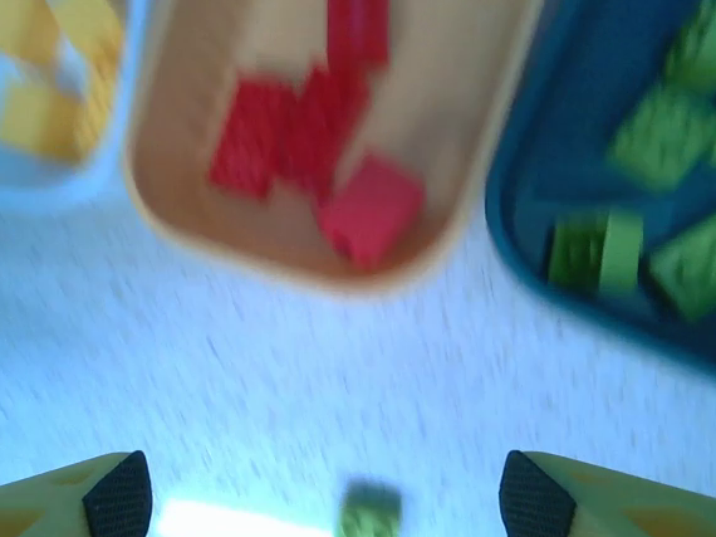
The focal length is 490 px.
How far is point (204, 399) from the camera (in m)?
0.290
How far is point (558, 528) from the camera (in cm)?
7.2
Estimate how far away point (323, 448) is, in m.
0.274
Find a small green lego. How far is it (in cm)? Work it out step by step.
Pixel: (368, 531)
Edges: (340, 521), (397, 535)
Size in the image = sqrt((397 - 340)^2 + (535 - 521)^2) = 59 px
Actual size: about 3.0 cm
Depth = focal length * actual size / size in the image = 490 * 3.0 / 59 = 24.9 cm
